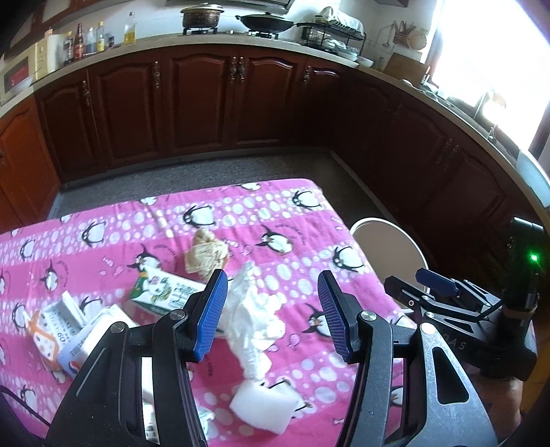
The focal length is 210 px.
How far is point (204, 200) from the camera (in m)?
0.351
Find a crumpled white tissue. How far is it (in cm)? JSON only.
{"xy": [253, 318], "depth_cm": 17.9}
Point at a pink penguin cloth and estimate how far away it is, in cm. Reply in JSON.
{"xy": [275, 213], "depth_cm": 35.8}
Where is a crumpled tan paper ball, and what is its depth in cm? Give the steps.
Pixel: (206, 256)
Endpoints: (190, 247), (226, 264)
Span in pixels = √((226 − 190)² + (264 − 247)²) = 40 px
Physical span ≈ 4.9 cm
Distance from the camera = focal length × physical span ÷ span in pixels = 210 × 4.9 ÷ 40 = 25.7 cm
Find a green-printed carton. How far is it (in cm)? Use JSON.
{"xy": [162, 292], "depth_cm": 20.1}
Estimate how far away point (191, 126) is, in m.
1.060
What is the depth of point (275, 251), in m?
0.309
